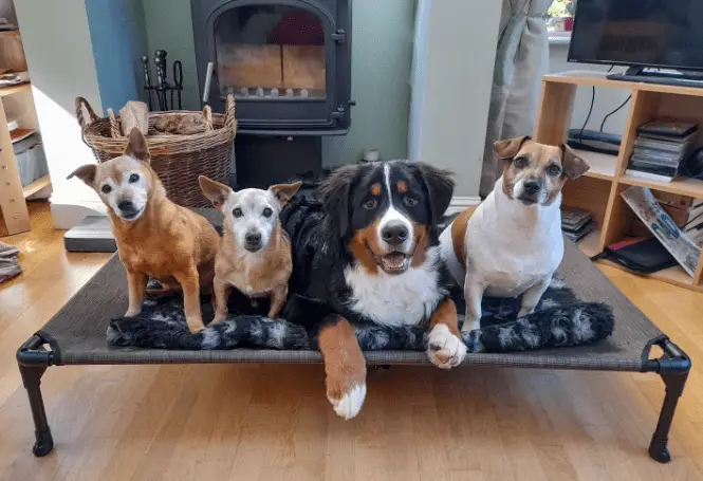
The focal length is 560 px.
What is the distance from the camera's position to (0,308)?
2.14 m

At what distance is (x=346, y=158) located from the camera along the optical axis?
347 cm

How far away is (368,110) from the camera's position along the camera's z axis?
336cm

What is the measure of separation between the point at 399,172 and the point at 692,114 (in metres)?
1.89

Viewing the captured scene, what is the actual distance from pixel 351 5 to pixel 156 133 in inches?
44.0

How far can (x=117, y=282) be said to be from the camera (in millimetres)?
1885

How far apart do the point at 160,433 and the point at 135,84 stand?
218cm

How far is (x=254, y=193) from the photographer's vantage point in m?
1.52

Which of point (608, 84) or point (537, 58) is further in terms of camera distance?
point (537, 58)

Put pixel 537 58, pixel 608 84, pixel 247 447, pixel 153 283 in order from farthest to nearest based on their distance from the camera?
pixel 537 58 > pixel 608 84 > pixel 153 283 > pixel 247 447

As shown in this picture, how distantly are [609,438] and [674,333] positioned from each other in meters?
0.72

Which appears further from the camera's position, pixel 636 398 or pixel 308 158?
pixel 308 158

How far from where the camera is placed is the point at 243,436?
1.54 metres

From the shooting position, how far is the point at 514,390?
1729mm

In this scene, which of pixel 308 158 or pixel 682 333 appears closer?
pixel 682 333

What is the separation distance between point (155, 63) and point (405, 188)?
2.29 meters

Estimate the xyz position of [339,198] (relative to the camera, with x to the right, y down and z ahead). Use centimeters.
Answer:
(-3, -11, 140)

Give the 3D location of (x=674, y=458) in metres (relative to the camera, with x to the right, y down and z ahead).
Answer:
(0.85, 0.57, 1.47)

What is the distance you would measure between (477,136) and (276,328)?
1660 mm

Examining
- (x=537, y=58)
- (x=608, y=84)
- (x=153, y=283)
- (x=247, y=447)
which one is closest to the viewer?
(x=247, y=447)

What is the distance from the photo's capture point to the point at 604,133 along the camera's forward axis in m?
2.97

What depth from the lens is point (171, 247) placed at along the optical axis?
5.08 ft

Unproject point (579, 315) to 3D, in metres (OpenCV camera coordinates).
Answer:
(0.62, 0.21, 1.53)
